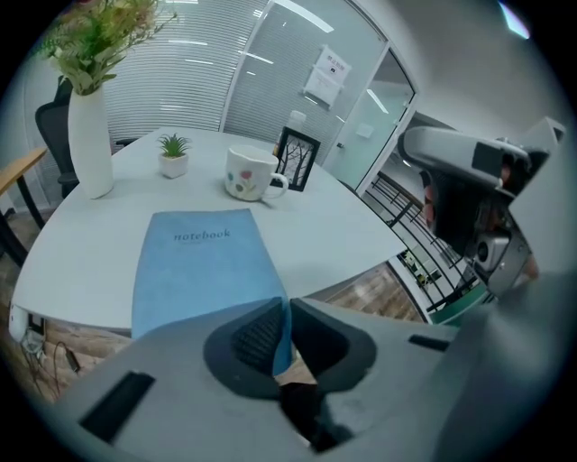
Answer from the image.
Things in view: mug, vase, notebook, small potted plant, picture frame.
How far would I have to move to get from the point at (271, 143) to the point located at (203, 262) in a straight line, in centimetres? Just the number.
123.4
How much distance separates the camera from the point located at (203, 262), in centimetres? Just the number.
14.3
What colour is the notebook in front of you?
The notebook is blue.
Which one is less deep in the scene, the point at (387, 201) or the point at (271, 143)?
point at (271, 143)
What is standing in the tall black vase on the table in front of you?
The tall vase is white rather than black, and it holds flowers.
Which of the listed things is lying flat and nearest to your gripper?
Notebook
